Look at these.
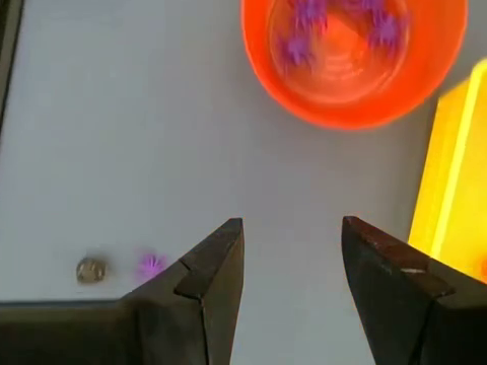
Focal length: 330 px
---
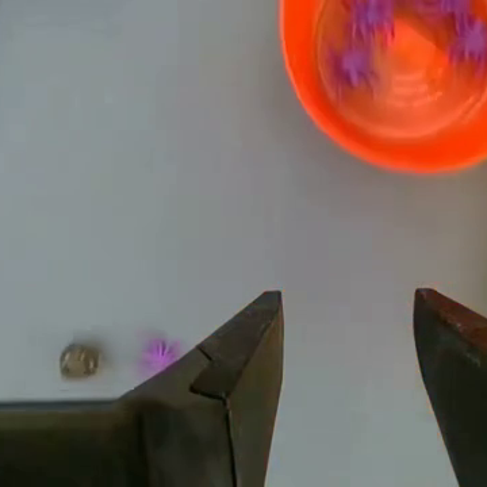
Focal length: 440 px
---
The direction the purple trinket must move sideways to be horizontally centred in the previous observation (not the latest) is right.
